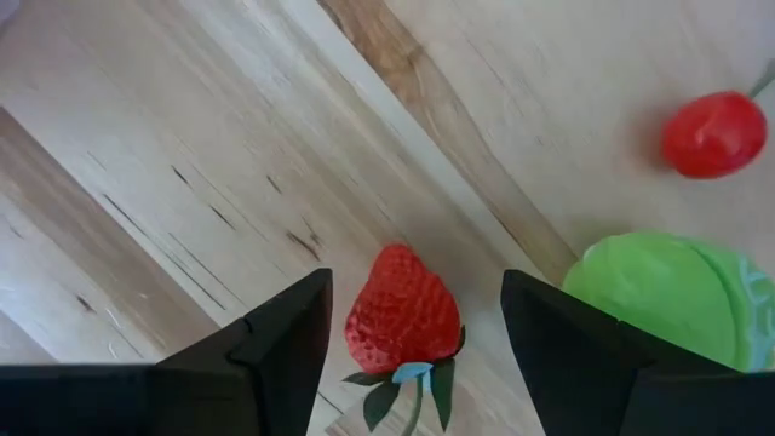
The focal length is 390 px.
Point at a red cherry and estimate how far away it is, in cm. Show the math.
Location: (712, 133)
Endpoints: (700, 98), (725, 174)
Span in the image = √((725 - 700)² + (174 - 98)²) = 80 px
True span ≈ 2.2 cm
Depth = focal length · true span / span in the image = 390 · 2.2 / 80 = 10.7 cm
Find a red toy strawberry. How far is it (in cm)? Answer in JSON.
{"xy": [400, 321], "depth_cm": 9.6}
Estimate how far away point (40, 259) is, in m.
0.115
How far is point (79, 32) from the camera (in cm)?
10.9
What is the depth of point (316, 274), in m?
0.100
